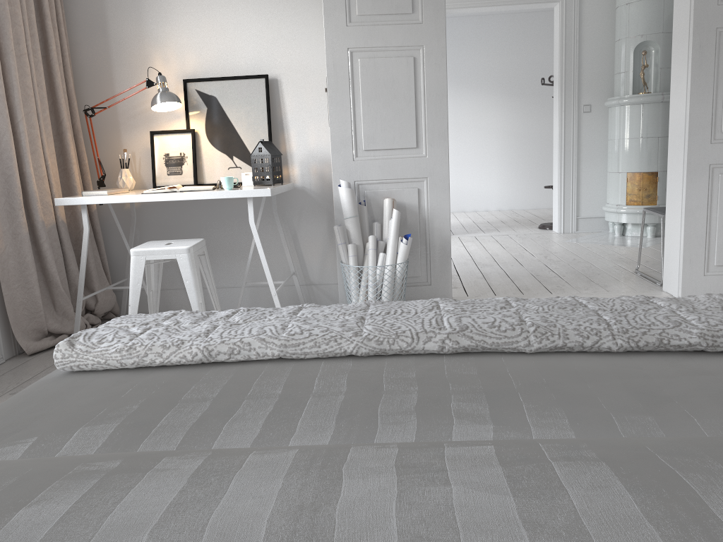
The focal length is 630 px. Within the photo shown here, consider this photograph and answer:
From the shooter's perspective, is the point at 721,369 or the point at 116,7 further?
the point at 116,7

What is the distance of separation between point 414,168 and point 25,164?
2007 mm

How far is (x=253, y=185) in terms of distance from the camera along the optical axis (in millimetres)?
3404

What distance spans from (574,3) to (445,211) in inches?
151

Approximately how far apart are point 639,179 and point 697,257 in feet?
8.54

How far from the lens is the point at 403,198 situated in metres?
3.57

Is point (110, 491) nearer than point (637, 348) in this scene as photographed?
Yes

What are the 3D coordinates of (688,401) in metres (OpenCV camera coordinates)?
(0.46, 0.19, 0.88)

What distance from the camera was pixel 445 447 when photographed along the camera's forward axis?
2.20ft

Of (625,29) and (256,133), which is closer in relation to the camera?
(256,133)

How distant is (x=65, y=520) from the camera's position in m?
0.57

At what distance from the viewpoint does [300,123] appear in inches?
143

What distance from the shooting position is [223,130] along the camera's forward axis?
3599mm

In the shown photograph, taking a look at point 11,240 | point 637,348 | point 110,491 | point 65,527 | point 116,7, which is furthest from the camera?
point 116,7

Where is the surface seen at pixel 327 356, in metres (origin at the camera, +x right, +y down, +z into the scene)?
(-0.06, 0.16, 1.11)

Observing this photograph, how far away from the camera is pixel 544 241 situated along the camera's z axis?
6148 mm

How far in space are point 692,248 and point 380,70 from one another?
79.3 inches

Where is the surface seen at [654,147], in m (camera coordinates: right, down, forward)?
(2.73, -1.12, 5.82)

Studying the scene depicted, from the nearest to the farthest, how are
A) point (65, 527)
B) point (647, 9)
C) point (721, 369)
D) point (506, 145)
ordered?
1. point (65, 527)
2. point (721, 369)
3. point (647, 9)
4. point (506, 145)

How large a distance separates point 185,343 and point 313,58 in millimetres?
2753

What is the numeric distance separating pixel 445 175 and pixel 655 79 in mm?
3425

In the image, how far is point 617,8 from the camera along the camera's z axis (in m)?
5.96

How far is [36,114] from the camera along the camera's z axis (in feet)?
10.6
